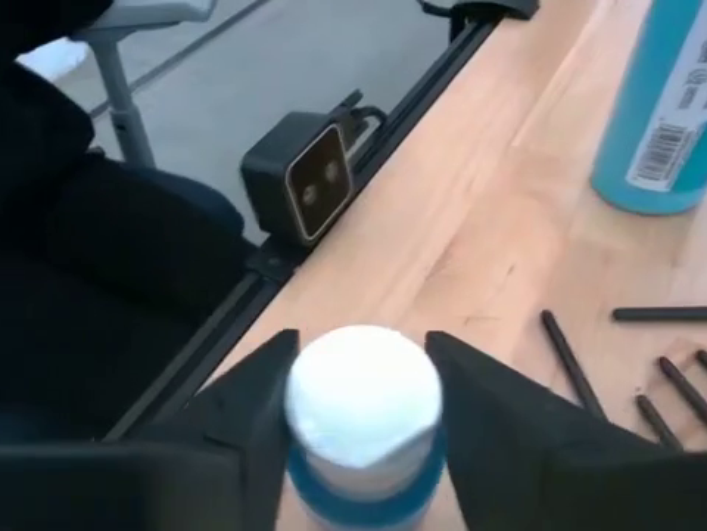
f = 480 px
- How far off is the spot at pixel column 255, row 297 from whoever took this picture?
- 8.8 inches
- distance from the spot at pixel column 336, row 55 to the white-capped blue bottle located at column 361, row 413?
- 84.3 inches
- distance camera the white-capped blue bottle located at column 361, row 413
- 3.1 inches
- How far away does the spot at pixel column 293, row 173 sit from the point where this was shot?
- 7.9 inches
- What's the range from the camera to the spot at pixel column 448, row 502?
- 6.3 inches
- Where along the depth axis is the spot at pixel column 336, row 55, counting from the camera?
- 79.4 inches
